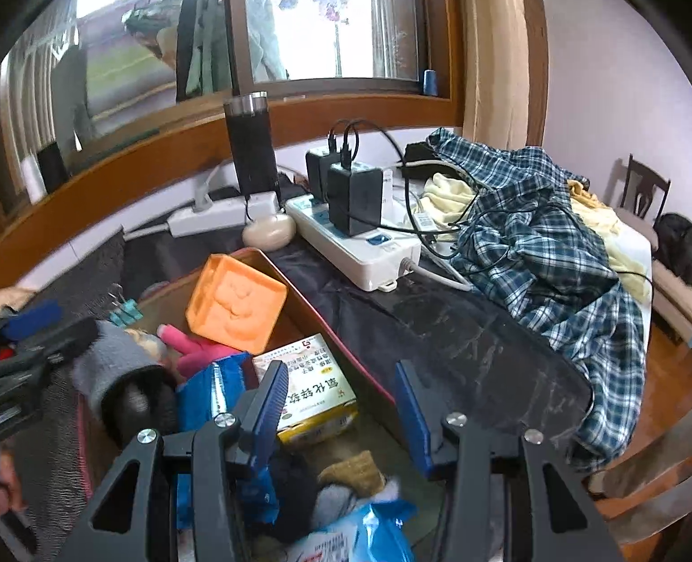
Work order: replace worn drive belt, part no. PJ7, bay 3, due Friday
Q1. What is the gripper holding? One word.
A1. Nothing

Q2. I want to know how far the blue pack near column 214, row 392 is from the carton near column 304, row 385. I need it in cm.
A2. Around 4.7 cm.

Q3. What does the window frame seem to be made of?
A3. brown wood

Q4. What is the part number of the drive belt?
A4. The drive belt's part number is PJ7.

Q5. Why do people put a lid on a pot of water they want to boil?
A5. A lid keeps the heat in, so the water boils sooner.

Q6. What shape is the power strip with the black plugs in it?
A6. a long rectangular block

